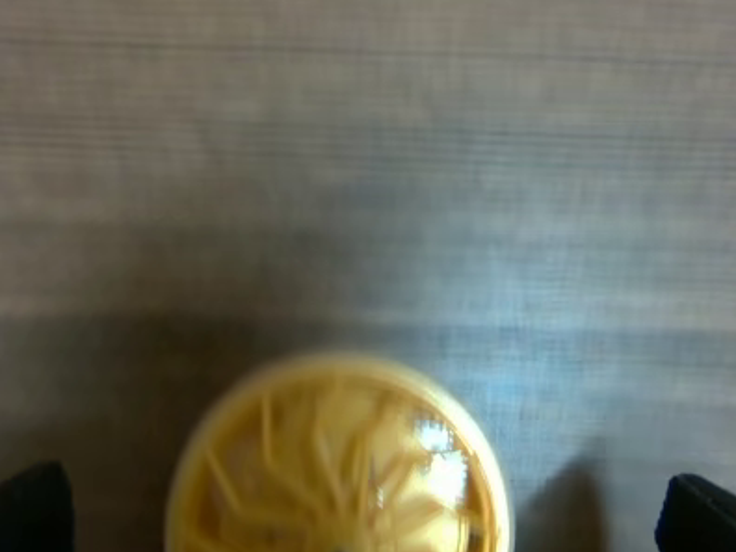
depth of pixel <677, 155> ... 126 mm.
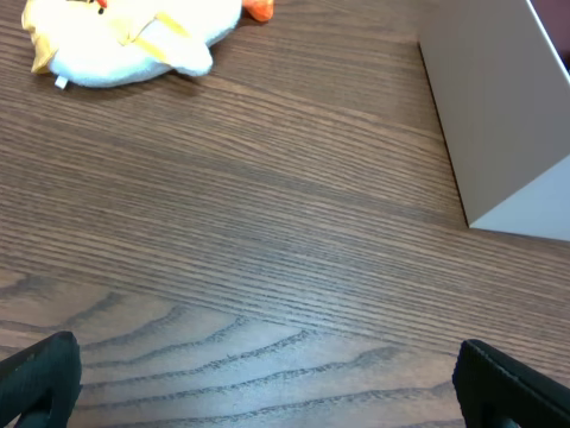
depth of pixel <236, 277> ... 194 mm.
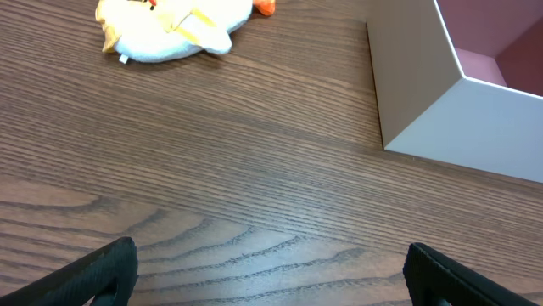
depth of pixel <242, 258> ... 174 mm.
